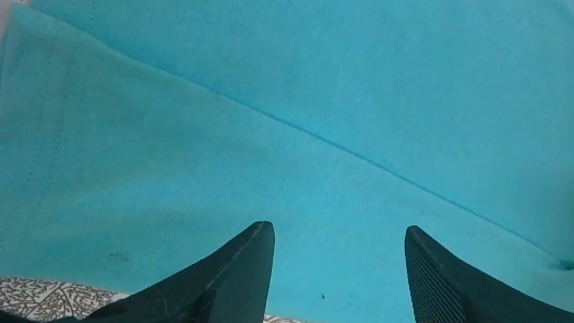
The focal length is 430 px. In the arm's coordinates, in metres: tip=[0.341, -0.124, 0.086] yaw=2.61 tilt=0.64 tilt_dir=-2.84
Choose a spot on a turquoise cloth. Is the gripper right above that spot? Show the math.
Turquoise cloth: pixel (351, 79)
Spot straight below the gripper: (273, 166)
Offset right in the image ~ 0.040 m
Offset up in the image ~ 0.038 m
Image right, in the arm's axes = (cos(yaw), sin(yaw)) = (cos(2.61), sin(2.61)) = (-0.862, 0.507)
Image up, in the arm's axes = (-sin(yaw), cos(yaw)) = (-0.507, -0.862)
Move = offset right * image right + offset up * image up = 0.040 * (-0.862, 0.507) + 0.038 * (-0.507, -0.862) = (-0.054, -0.012) m
Target = tip + move = (0.341, -0.124) + (-0.054, -0.012) = (0.287, -0.136) m
Length of the move = sqrt((-0.054)**2 + (-0.012)**2) = 0.055 m
Lined up (within 0.02 m)? 0.055 >= 0.02, so no
